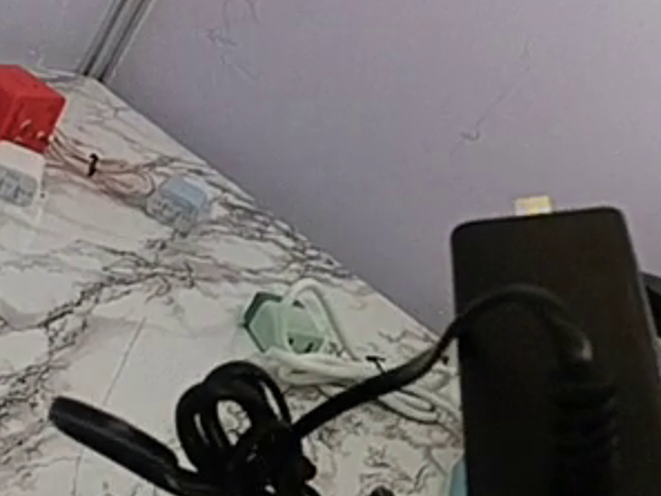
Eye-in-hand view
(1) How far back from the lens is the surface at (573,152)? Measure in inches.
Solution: 28.1 inches
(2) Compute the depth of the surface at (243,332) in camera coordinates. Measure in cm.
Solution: 51.7 centimeters
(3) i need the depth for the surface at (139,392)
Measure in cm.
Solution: 38.9 centimeters
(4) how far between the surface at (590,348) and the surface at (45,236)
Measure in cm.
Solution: 45.8 centimeters
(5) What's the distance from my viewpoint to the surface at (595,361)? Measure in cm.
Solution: 8.4 centimeters
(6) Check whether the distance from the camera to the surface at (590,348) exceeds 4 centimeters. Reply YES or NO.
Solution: YES
